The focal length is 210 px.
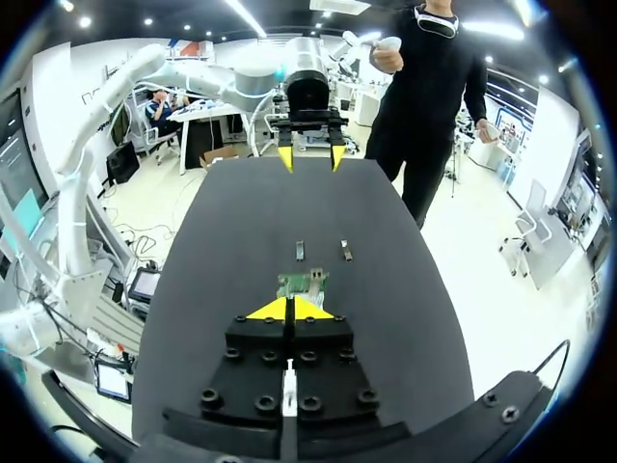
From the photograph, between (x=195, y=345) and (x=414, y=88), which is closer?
(x=195, y=345)

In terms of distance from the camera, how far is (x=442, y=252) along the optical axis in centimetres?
142.5

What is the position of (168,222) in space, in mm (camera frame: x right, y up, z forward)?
(-1203, 26, 1636)

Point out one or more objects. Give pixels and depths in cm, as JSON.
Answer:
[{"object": "boards", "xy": [302, 284], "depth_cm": 25.4}]

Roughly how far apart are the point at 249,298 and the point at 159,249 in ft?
4.812

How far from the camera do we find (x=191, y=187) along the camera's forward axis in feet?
6.647

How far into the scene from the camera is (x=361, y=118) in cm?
354.2

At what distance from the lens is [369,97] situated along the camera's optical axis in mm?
3218

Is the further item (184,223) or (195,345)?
(184,223)

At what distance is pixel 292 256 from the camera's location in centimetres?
45.3

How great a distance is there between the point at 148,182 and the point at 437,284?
2.984 metres

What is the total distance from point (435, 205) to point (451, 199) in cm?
43.3

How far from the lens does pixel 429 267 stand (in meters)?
0.415

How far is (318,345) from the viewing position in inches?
2.79

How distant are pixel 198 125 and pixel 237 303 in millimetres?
2391

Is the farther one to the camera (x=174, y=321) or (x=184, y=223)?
(x=184, y=223)

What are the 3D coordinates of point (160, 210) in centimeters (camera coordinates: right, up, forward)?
(-140.0, 14.7, 175.3)

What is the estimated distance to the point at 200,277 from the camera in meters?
0.405
